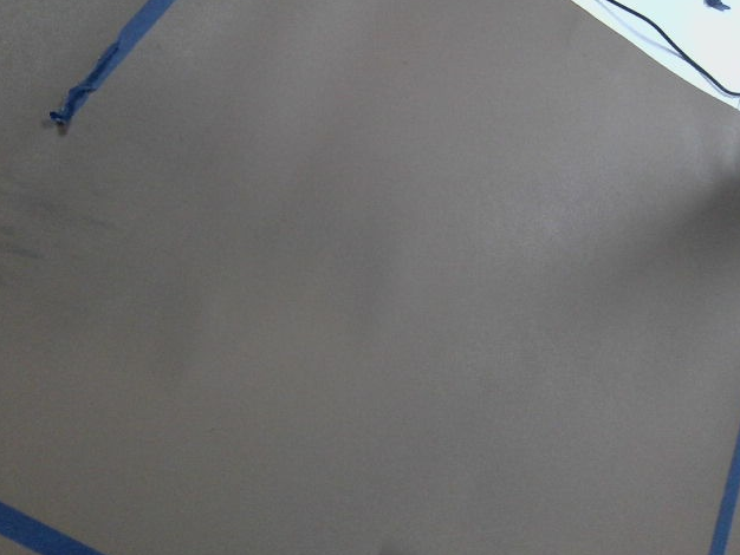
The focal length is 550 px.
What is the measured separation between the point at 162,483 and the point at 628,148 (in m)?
0.32

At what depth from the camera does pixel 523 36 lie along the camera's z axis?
1.120ft

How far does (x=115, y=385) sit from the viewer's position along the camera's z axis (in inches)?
9.22

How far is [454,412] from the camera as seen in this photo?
27.0 cm

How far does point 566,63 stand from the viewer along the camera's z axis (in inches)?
13.60

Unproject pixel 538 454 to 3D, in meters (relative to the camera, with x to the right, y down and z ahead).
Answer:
(0.085, 0.089, 0.276)

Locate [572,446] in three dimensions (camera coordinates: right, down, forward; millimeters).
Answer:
(104, 87, 282)

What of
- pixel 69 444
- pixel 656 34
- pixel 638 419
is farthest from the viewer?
pixel 656 34

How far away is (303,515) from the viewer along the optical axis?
24.1cm

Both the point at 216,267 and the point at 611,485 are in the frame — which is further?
the point at 611,485

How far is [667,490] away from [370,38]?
29.5 centimetres

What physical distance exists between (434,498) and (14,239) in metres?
0.22

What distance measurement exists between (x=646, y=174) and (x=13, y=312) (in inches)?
13.71

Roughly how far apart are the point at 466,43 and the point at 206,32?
0.15m

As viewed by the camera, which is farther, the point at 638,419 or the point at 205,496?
the point at 638,419

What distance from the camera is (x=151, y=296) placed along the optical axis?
24.7cm

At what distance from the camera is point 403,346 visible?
0.27 metres

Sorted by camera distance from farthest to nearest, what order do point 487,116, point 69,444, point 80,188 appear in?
point 487,116 > point 80,188 > point 69,444

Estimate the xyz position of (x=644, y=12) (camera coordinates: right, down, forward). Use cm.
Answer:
(26.6, -25.7, 53.0)

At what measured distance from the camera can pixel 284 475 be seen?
243 millimetres

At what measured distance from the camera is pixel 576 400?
289 millimetres

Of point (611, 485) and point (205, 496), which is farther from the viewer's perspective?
point (611, 485)

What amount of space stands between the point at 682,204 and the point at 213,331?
29.1cm
